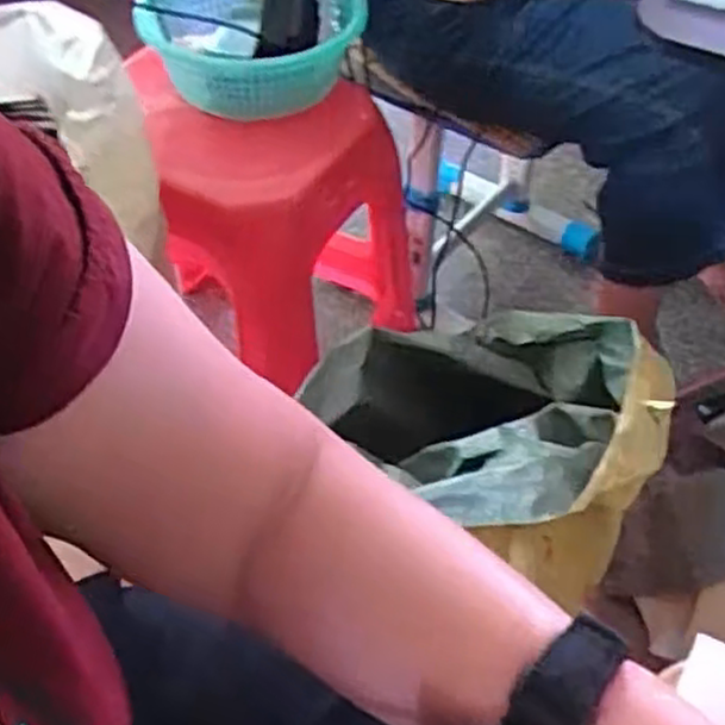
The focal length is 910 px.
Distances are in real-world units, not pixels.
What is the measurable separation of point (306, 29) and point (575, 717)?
88.7 centimetres

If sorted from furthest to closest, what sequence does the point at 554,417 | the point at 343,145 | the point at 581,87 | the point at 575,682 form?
the point at 343,145
the point at 581,87
the point at 554,417
the point at 575,682

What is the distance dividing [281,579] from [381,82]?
93.7 centimetres

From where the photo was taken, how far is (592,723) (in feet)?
0.987

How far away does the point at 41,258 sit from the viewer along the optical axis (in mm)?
249

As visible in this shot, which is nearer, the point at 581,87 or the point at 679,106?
the point at 679,106

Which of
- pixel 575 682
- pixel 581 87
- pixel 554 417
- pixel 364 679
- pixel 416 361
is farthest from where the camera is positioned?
pixel 581 87

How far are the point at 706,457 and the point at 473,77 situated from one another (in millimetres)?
540

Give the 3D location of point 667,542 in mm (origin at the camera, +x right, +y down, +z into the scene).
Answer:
(343, 202, 1036)

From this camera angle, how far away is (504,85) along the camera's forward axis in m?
1.038

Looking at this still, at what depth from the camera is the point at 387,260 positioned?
1251 millimetres

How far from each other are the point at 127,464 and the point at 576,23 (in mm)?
758

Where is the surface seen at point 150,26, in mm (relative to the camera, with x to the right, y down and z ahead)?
(-223, -354, 945)

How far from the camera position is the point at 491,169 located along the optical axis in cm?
180.6

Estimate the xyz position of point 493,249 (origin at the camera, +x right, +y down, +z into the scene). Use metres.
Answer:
(0.228, -0.197, 1.580)

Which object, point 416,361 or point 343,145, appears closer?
point 416,361

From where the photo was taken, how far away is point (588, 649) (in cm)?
31.3

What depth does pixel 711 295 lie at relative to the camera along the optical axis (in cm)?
134.4

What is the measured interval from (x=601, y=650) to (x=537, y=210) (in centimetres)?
132.3

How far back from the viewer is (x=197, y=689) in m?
0.438

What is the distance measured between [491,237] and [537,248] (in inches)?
3.24

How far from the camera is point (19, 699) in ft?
0.786

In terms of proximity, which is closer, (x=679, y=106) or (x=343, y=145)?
(x=679, y=106)
